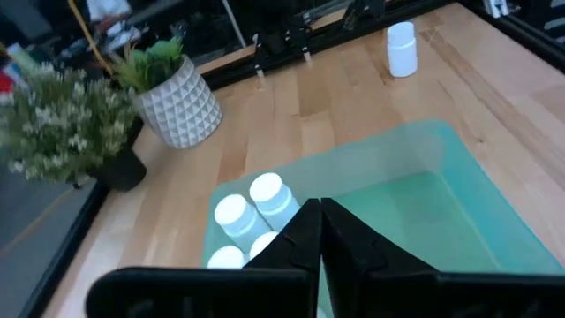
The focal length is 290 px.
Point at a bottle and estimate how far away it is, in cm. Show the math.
Pixel: (401, 35)
Edges: (399, 23), (404, 76)
Span in the image = √((404 − 399)² + (76 − 23)²) = 53 px
True span ≈ 8.0 cm
Depth = focal length × true span / span in the image = 290 × 8.0 / 53 = 43.8 cm
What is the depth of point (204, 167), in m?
0.484
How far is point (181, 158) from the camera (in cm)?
52.8
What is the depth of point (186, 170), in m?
0.495
